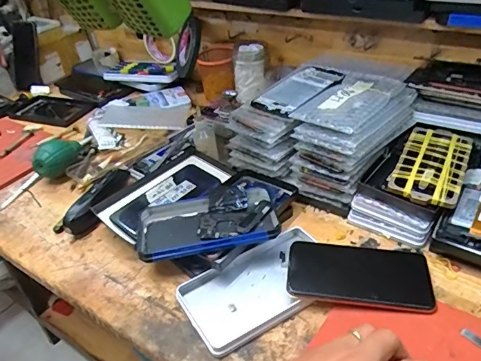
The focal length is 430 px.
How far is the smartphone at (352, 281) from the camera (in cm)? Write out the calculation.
Edge pixels: (287, 271), (432, 284)
Real size parallel to the image plane ~ 16.5 cm
Size in the image = sqrt((432 - 287)**2 + (284 - 271)**2) = 146 px
Distance from the camera = focal length * real size / size in the image = 430 * 16.5 / 146 = 48.6 cm
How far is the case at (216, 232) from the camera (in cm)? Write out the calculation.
Edge pixels: (136, 242), (277, 216)
Real size parallel to the image plane ~ 18.5 cm
Size in the image = sqrt((277 - 136)**2 + (242 - 216)**2) = 143 px
Distance from the camera = focal length * real size / size in the image = 430 * 18.5 / 143 = 55.6 cm
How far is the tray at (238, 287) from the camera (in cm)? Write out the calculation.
Edge pixels: (183, 310), (315, 240)
Real size parallel to the image plane ~ 17.5 cm
Size in the image = sqrt((315 - 183)**2 + (310 - 240)**2) = 149 px
Distance from the camera = focal length * real size / size in the image = 430 * 17.5 / 149 = 50.5 cm
